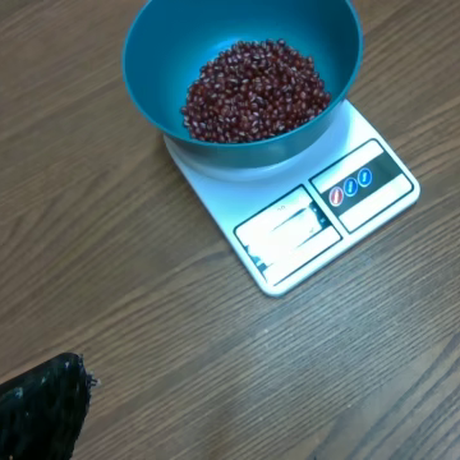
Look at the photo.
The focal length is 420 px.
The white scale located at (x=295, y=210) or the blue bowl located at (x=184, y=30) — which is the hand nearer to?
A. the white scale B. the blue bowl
A
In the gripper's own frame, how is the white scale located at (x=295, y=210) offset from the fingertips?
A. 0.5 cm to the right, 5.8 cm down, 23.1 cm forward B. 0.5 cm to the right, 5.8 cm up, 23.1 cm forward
A
